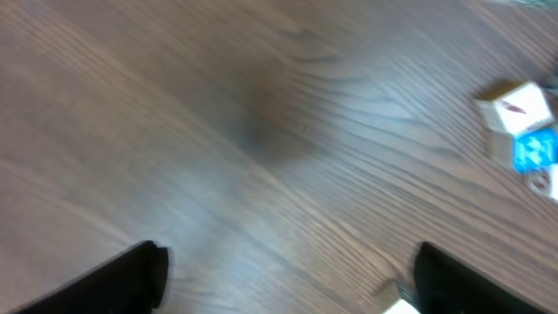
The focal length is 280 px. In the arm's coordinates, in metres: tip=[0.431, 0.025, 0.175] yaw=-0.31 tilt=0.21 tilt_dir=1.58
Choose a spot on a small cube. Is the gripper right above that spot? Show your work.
Small cube: pixel (516, 112)
Spot straight below the gripper: (291, 144)
Gap right in the picture ≈ 0.173 m
Gap up in the picture ≈ 0.038 m
Picture right, in the arm's axes = (cos(yaw), sin(yaw)) = (cos(-0.31), sin(-0.31)) = (0.952, -0.305)
Picture up, in the arm's axes = (-sin(yaw), cos(yaw)) = (0.305, 0.952)
Move = gap right × picture right + gap up × picture up = 0.173 × (0.952, -0.305) + 0.038 × (0.305, 0.952) = (0.176, -0.017) m
Target = tip + move = (0.431, 0.025) + (0.176, -0.017) = (0.607, 0.008) m
Distance to move = √(0.176² + (-0.017)²) = 0.177 m
Lined up (within 0.02 m)? 0.177 ≥ 0.02, so no
